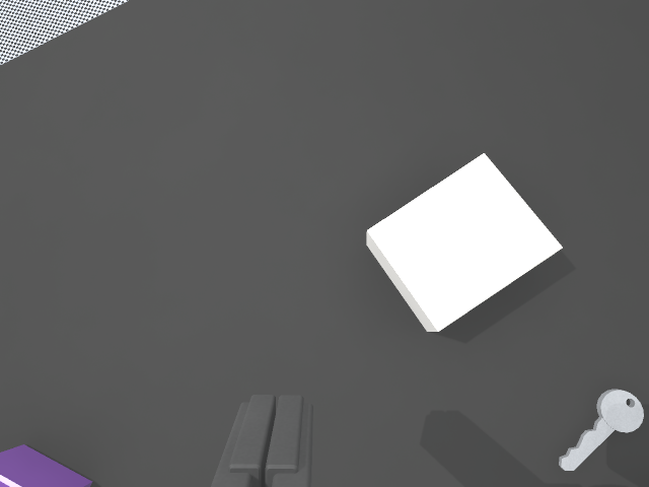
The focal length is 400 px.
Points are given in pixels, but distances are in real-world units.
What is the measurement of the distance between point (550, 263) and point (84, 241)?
0.873 ft

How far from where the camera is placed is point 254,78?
10.05 inches

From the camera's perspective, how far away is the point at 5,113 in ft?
0.88

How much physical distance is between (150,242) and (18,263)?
83 millimetres

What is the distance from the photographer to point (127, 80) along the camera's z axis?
0.867 ft

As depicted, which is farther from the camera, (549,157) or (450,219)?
(549,157)

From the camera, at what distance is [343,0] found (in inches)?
10.26

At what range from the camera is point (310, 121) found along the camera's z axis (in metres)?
0.24

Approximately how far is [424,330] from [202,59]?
21.7 centimetres

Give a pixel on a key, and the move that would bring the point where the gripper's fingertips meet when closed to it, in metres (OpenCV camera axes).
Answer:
(605,425), offset (0.147, 0.039, 0.086)

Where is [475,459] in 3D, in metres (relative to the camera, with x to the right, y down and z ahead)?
(0.074, 0.106, 0.199)

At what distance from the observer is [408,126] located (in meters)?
0.24

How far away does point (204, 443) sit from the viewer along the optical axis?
21.3 centimetres

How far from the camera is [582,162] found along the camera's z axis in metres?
0.22

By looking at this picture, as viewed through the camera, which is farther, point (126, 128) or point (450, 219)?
point (126, 128)

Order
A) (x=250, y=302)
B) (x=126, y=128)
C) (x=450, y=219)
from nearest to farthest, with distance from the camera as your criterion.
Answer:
(x=450, y=219), (x=250, y=302), (x=126, y=128)

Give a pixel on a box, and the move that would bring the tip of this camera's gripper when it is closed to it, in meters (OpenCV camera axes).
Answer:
(459, 244), offset (0.075, -0.048, 0.078)

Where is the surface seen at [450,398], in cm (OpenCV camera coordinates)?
(6.4, 7.9, 20.5)

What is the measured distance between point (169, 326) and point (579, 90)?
0.886 ft
